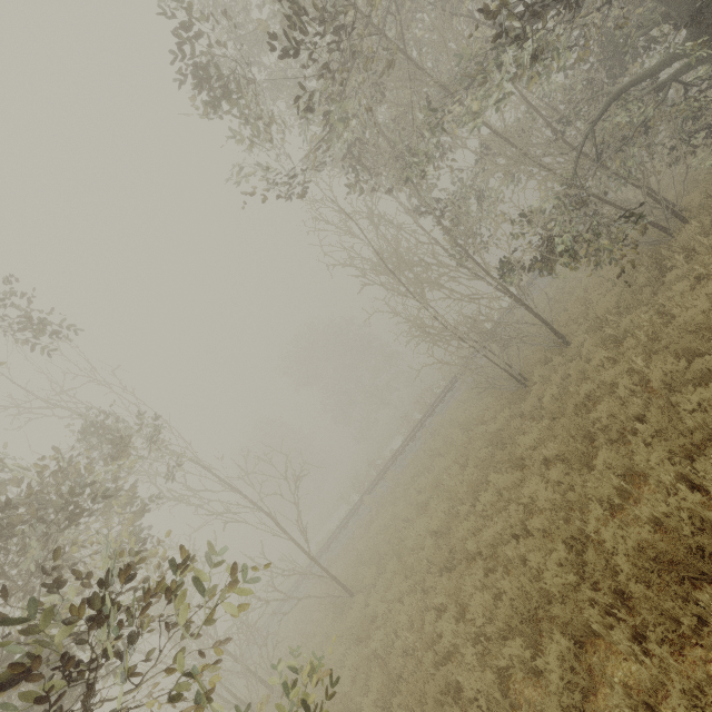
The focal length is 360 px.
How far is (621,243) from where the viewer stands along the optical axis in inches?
326

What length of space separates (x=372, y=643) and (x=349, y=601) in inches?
177

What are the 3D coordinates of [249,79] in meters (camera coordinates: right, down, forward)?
(-1.94, -5.04, 6.50)

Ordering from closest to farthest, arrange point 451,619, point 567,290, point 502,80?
point 502,80
point 451,619
point 567,290

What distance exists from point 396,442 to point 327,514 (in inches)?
519

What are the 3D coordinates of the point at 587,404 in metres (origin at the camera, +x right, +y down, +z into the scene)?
(5.52, 1.15, 8.47)

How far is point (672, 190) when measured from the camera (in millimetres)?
12312

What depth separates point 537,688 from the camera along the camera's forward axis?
5.08m

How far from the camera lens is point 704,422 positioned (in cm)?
528

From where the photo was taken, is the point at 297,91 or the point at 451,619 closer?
the point at 451,619

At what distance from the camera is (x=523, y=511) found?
7.93m

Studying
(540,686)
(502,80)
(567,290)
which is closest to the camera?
(540,686)

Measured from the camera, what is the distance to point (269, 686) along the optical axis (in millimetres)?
13250

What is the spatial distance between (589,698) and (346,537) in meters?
18.4

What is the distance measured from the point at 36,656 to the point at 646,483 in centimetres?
763

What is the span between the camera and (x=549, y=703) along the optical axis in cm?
423

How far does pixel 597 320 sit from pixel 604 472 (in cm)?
543

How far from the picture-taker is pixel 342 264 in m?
10.7

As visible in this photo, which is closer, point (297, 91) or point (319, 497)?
point (297, 91)

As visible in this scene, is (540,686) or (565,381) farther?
(565,381)

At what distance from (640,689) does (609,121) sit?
482 inches

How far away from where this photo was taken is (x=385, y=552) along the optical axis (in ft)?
46.2
